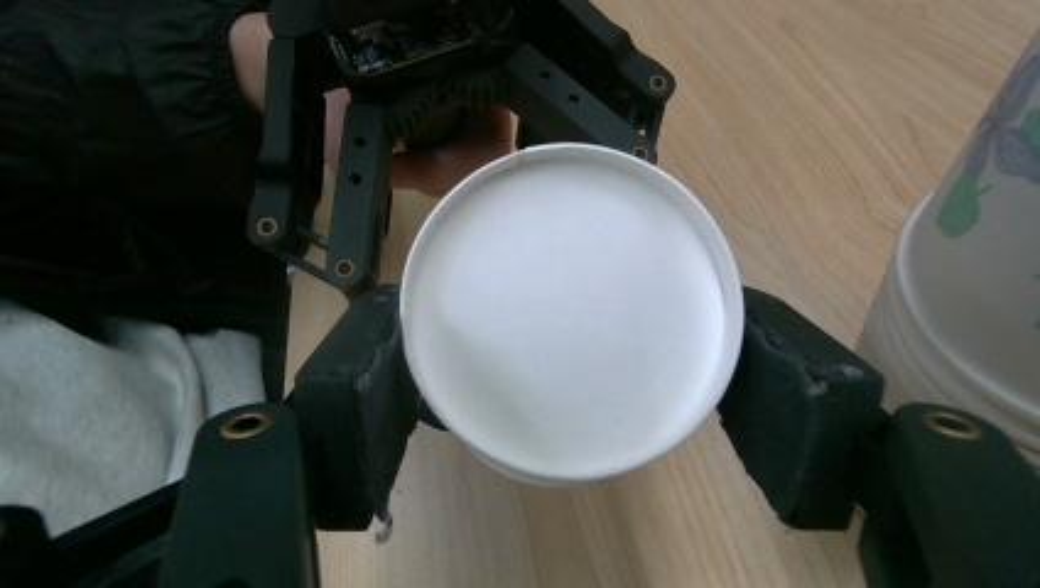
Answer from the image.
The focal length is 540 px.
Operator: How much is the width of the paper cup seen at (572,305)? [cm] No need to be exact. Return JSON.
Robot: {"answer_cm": 5}
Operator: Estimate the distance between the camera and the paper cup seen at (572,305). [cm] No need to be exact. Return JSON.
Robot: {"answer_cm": 9}
